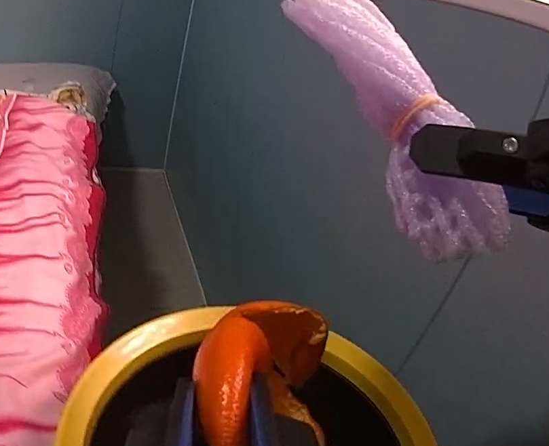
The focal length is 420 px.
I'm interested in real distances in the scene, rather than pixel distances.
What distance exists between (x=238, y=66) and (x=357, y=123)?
1.812 feet

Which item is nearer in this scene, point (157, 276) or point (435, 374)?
point (435, 374)

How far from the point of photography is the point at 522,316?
318mm

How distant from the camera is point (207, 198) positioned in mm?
1195

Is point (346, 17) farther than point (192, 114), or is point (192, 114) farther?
point (192, 114)

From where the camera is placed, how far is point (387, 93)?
0.496 feet

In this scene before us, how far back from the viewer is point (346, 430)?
1.110 ft

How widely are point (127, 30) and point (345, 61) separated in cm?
158.2

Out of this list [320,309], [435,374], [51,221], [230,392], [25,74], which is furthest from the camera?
[25,74]

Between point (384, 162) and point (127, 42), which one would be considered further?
point (127, 42)

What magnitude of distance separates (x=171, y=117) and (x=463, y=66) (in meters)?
1.49

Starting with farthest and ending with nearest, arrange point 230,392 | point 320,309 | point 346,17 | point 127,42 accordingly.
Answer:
point 127,42, point 320,309, point 346,17, point 230,392

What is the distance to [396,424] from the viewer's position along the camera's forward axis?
298 mm

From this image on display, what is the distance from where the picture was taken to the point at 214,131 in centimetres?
117.3

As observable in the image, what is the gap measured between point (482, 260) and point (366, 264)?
188 mm

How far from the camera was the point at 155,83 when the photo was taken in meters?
1.60

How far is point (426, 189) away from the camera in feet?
0.49

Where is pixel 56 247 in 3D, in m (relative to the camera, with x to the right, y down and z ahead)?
(-0.260, 0.024, 0.453)

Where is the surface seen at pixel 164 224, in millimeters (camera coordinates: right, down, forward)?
(-388, 2, 1453)

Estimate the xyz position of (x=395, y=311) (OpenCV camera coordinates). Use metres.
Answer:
(0.146, 0.101, 0.476)

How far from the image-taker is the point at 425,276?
436 mm

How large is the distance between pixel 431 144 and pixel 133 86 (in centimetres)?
165.1

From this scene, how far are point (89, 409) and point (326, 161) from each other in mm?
500
